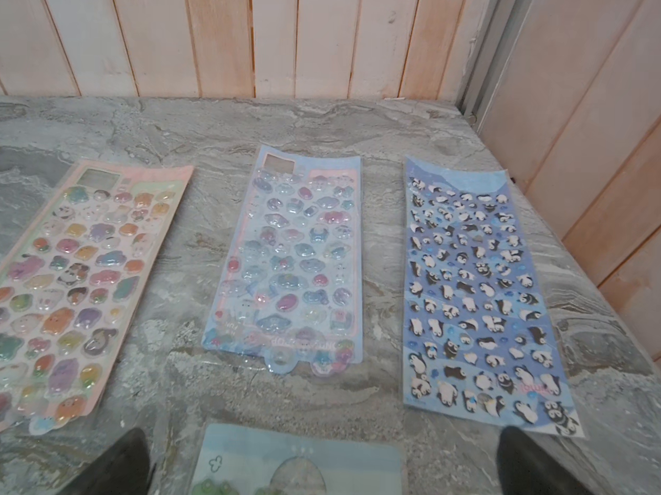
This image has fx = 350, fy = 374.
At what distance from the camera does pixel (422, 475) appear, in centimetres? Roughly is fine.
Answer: approx. 17 centimetres
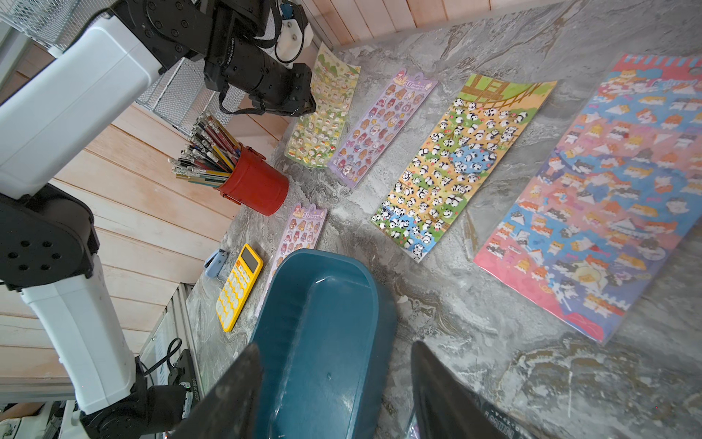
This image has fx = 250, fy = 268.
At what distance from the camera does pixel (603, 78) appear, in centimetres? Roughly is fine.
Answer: approx. 23 centimetres
